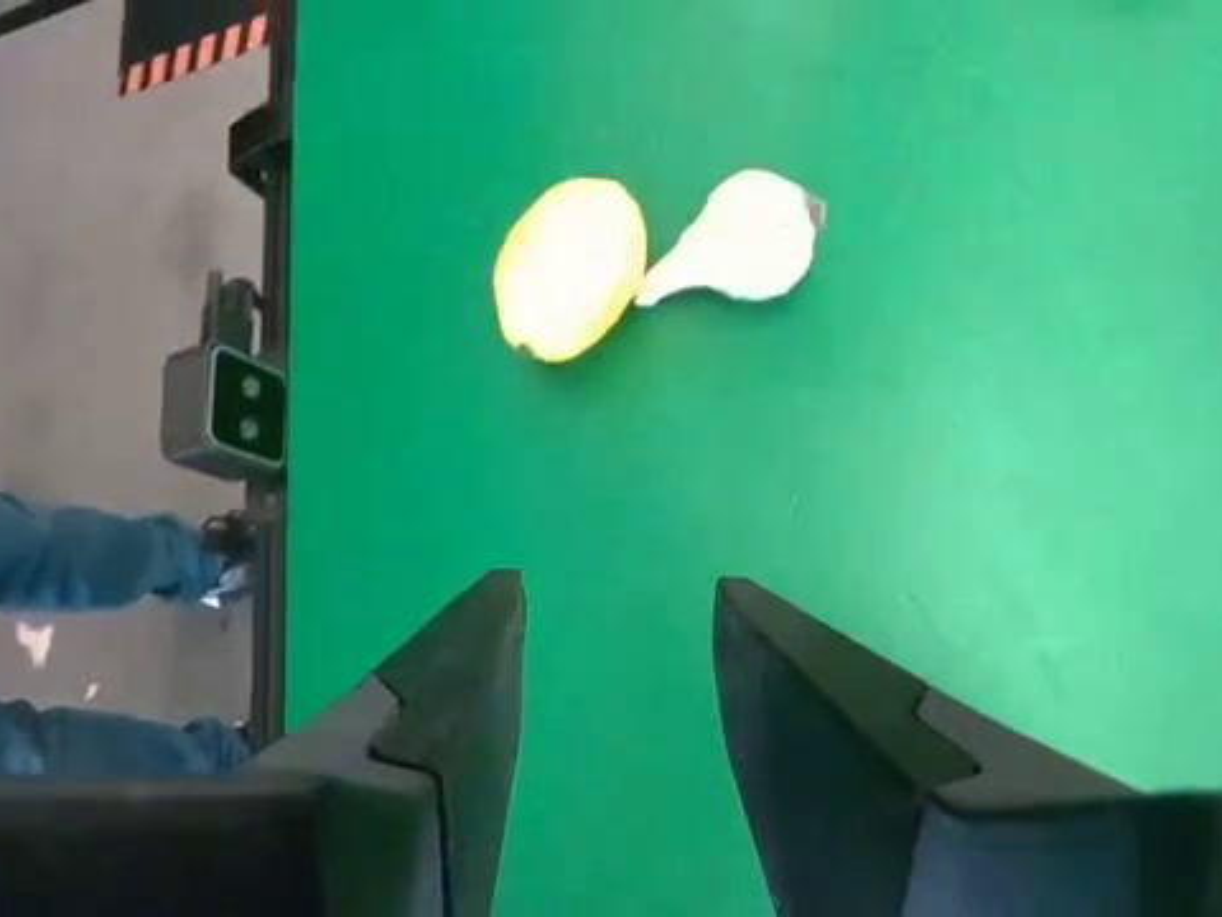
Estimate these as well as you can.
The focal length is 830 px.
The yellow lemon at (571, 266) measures 4.8 cm across.
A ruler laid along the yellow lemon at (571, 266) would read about 6.8 cm.
